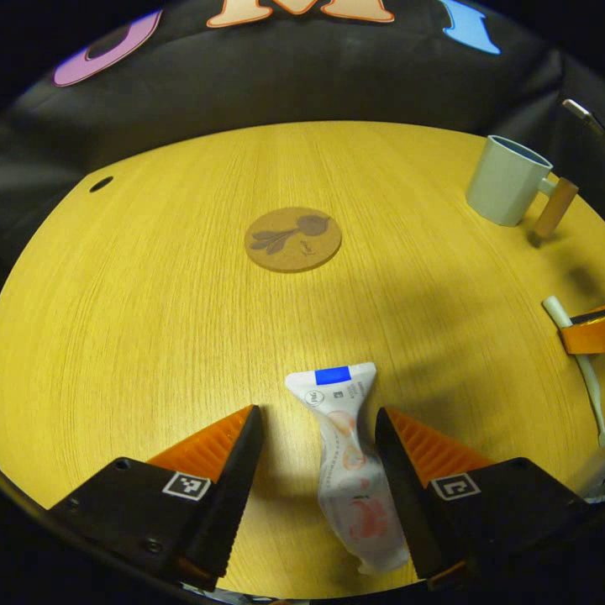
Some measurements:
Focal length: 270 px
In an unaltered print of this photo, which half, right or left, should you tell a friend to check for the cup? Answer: Right.
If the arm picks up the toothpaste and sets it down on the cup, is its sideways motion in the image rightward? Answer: Yes.
